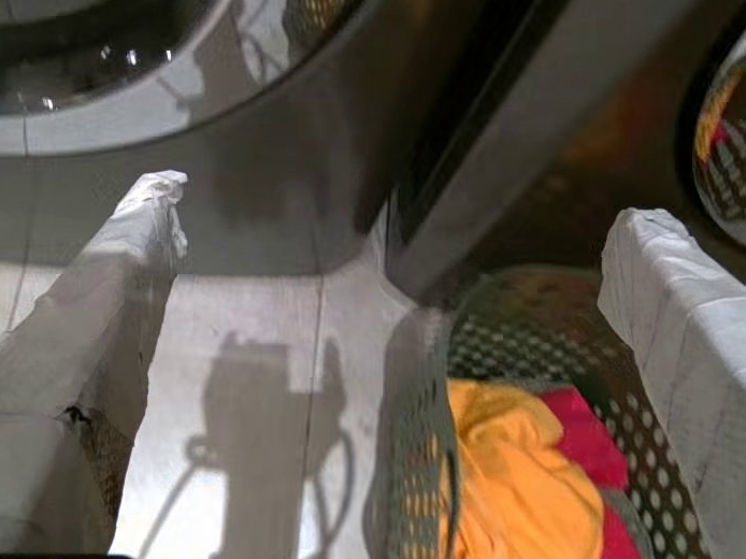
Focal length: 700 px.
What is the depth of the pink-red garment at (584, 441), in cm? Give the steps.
Actual size ≈ 10.8 cm
Endpoints: (547, 393), (620, 489)
Size in pixels = √((620 - 547)² + (489 - 393)²) = 121 px
Distance = focal length · actual size / size in pixels = 700 · 10.8 / 121 = 62.5 cm
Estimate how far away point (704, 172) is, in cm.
42.5
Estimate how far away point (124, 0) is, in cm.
36.9
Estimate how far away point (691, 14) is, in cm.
30.8
